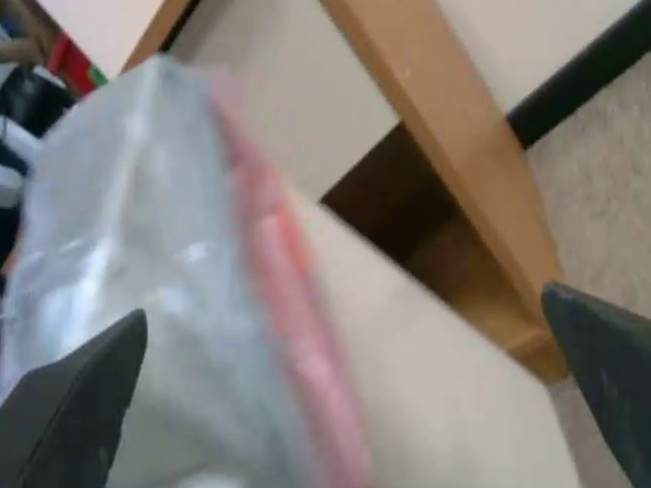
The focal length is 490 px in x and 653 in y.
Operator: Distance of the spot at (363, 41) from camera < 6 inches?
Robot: No
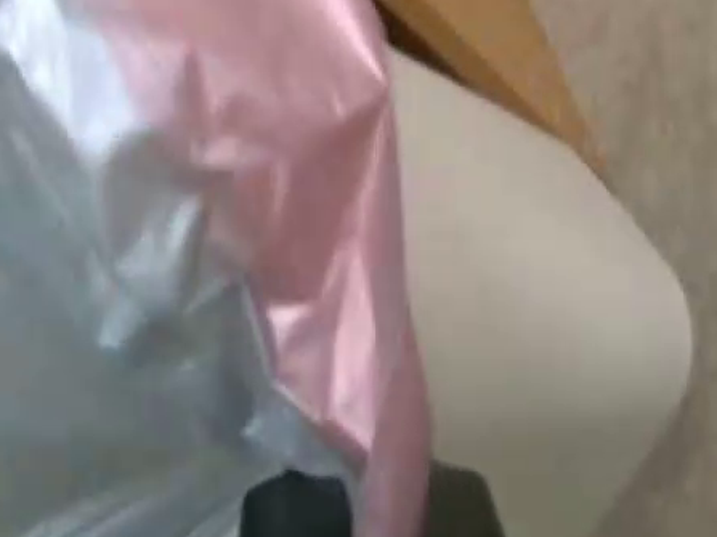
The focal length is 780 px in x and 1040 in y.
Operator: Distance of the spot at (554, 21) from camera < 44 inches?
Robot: Yes
